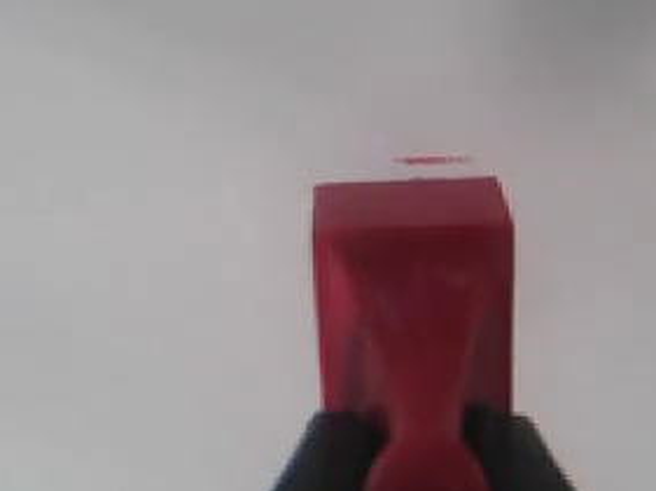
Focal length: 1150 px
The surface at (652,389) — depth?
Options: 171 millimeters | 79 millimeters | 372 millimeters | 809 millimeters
171 millimeters
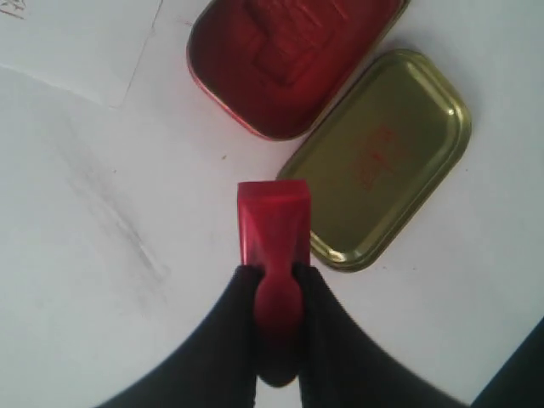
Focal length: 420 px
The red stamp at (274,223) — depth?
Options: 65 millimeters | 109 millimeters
109 millimeters
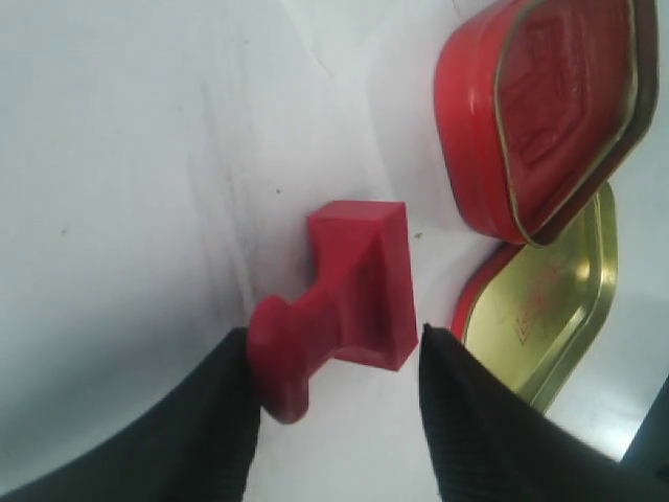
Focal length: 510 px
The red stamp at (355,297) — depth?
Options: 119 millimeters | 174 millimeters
119 millimeters
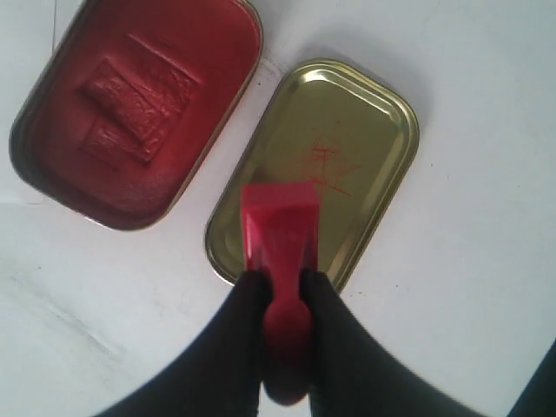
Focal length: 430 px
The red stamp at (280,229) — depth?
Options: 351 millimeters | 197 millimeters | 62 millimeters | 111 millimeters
111 millimeters
